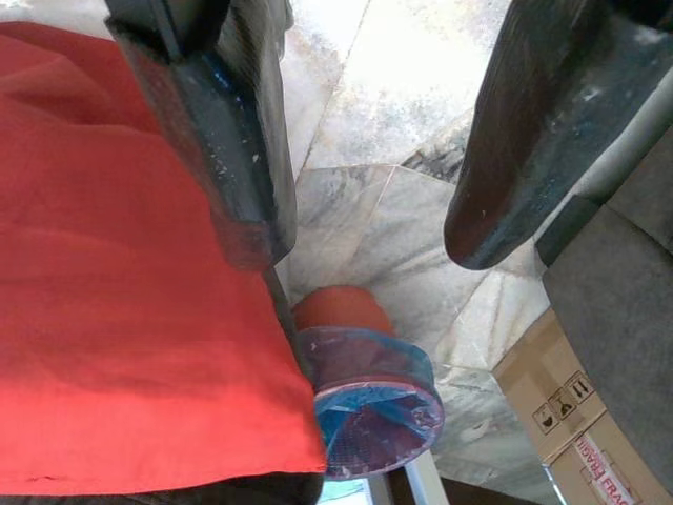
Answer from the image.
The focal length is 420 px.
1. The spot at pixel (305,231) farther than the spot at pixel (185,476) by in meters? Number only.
0.523
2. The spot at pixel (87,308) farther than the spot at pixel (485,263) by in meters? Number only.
0.129
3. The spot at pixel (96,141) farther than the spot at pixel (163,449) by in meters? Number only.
0.081
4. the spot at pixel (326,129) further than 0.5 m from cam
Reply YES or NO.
YES
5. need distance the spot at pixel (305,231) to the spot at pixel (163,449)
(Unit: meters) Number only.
0.553
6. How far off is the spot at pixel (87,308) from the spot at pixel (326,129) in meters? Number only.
0.487
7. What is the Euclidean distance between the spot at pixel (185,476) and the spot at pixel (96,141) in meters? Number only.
0.233
